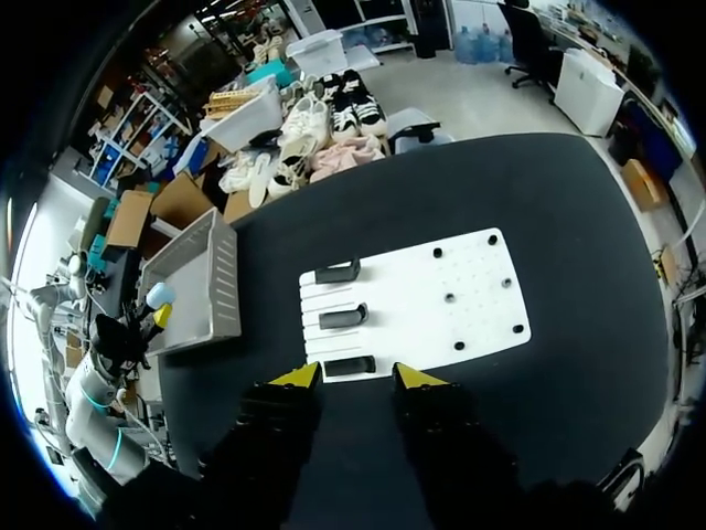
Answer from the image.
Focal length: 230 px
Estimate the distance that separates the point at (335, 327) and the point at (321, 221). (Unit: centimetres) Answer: About 18.1 centimetres.
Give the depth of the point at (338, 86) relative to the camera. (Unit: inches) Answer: 31.8 inches or so.
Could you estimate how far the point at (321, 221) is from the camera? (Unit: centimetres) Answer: Close to 37.5 centimetres.
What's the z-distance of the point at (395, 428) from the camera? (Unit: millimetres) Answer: Roughly 253 millimetres from the viewpoint.
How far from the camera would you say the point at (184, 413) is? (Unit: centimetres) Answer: Roughly 35.7 centimetres.
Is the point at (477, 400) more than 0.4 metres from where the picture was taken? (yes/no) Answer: No
